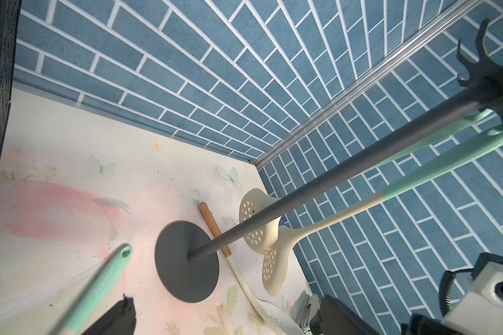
Which direction and how far sideways to align the fingertips with the grey pole at (372, 153) in inches?
Answer: right by 6.1 in
If the hand keeps moving straight where it points, how far until the fingertips are level with the grey pole at (372, 153) in inches?
Answer: 5.5 in
In the camera on the hand, the grey pole at (372, 153) is how much up or down from the gripper center line in inches?
Answer: up by 1.0 in
